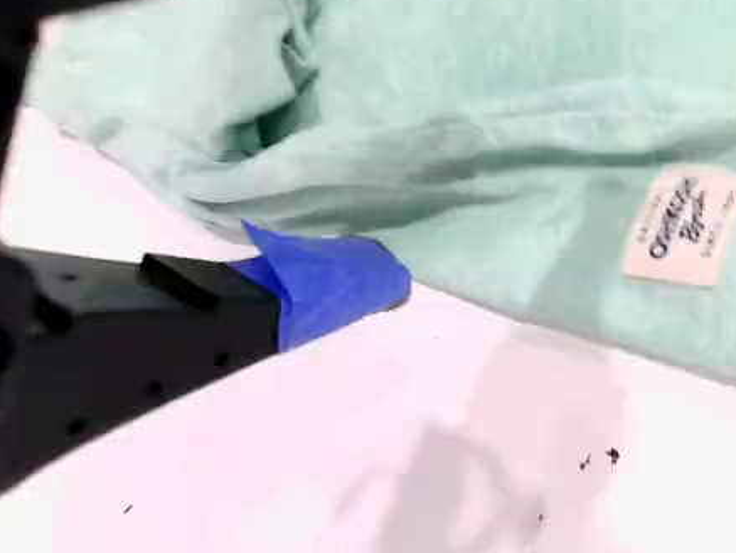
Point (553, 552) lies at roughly 13.8 centimetres from the camera.
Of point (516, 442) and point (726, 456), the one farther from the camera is point (516, 442).
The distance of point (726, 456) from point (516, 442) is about 4.1 centimetres.
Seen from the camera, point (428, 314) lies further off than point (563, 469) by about 2.3 centimetres.
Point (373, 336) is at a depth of 17.2 centimetres.
